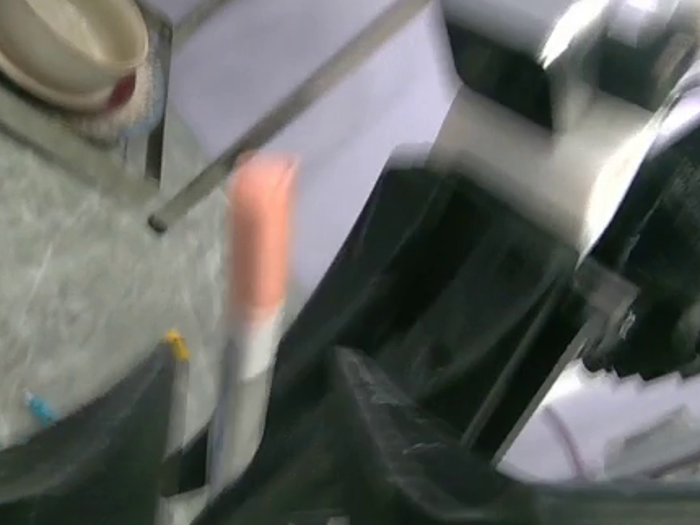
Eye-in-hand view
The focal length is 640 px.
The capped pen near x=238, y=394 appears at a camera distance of 148 mm.
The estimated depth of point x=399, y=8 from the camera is 527 mm.
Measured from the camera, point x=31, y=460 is 75 mm away.
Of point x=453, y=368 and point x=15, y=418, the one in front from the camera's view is point x=453, y=368.
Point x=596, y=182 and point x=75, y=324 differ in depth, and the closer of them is point x=596, y=182.
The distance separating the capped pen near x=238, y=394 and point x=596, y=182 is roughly 110 mm.
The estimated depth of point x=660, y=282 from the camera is 237 mm.
